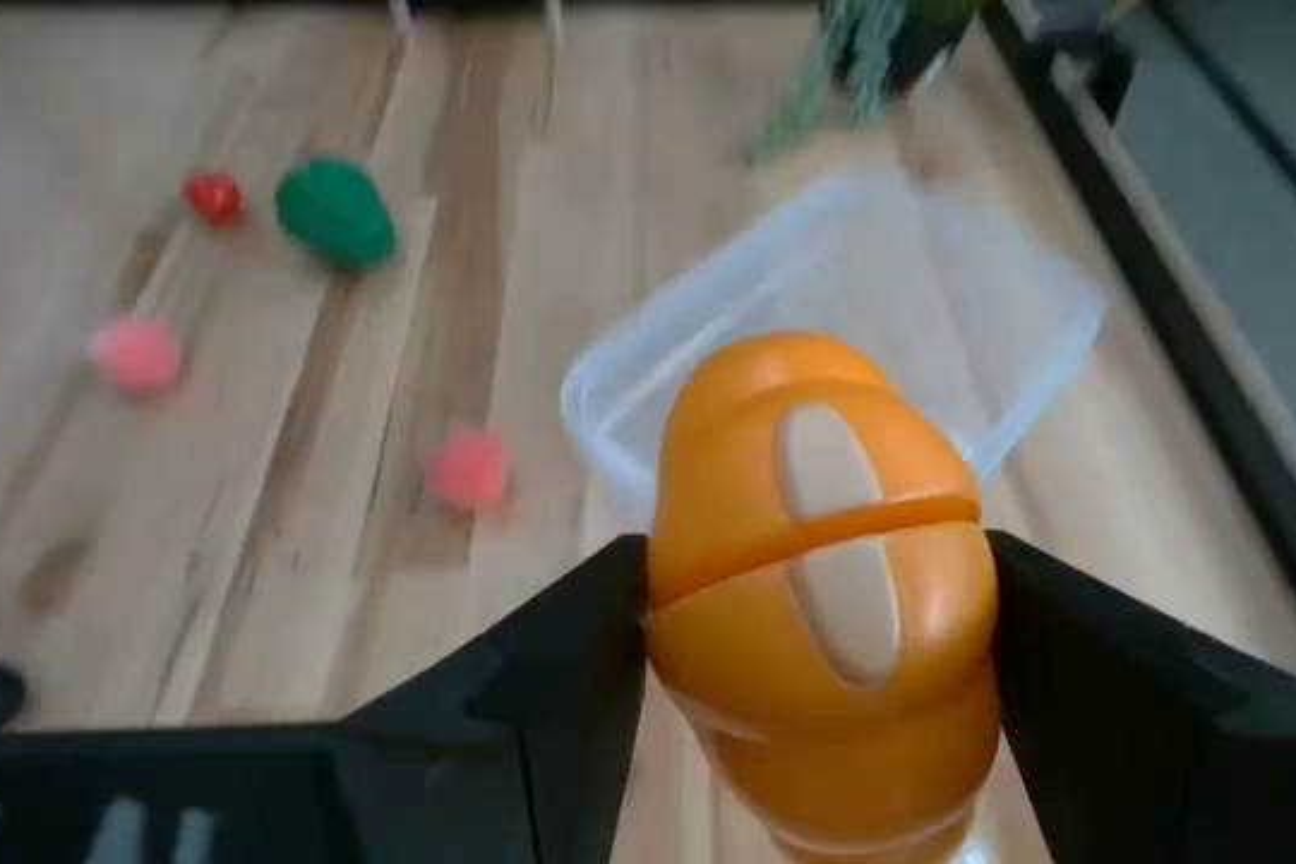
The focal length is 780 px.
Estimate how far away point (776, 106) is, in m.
0.494
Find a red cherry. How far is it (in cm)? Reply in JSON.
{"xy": [212, 190], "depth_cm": 39.6}
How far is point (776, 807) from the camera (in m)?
0.088
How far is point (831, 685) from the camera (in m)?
0.079
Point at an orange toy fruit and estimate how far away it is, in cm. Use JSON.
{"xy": [819, 562], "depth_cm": 8.0}
